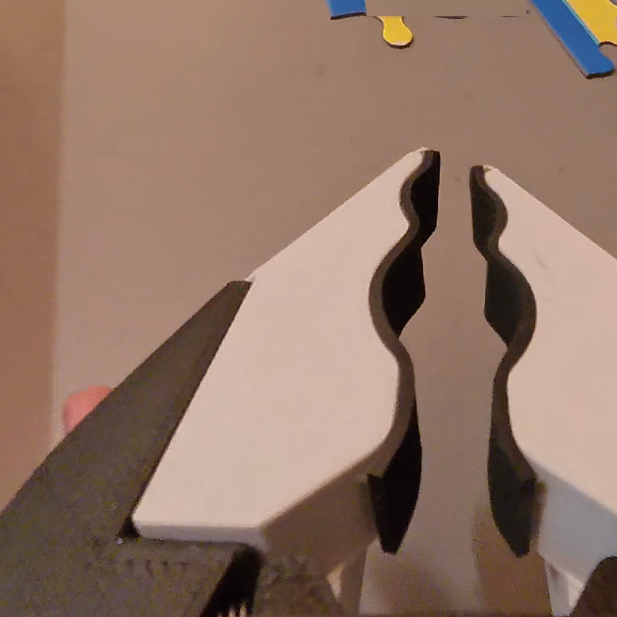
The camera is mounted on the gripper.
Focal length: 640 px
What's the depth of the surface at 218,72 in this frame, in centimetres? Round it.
24 cm
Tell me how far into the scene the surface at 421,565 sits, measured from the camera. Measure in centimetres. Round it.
17 cm
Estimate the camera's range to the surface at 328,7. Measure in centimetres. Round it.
25 cm
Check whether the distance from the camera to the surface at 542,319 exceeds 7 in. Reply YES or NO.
NO
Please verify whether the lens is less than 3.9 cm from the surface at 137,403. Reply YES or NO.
NO
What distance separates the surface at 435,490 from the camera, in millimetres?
175 mm
